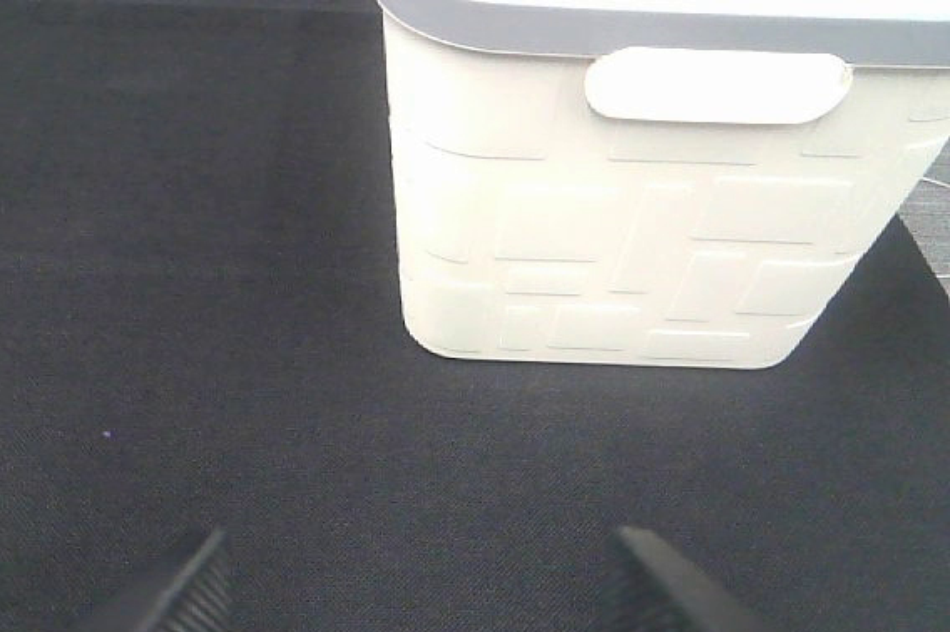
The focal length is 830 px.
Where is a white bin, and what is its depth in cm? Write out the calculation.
Location: (616, 234)
Endpoints: (393, 184), (915, 184)
Apparent size = 915 - 393 = 522 px
Actual size ≈ 21.0 cm
Depth = focal length * actual size / apparent size = 830 * 21.0 / 522 = 33.4 cm
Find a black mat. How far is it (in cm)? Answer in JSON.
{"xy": [132, 251], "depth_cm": 49.1}
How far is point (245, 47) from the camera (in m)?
0.632
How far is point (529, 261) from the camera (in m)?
0.378
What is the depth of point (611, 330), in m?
0.416
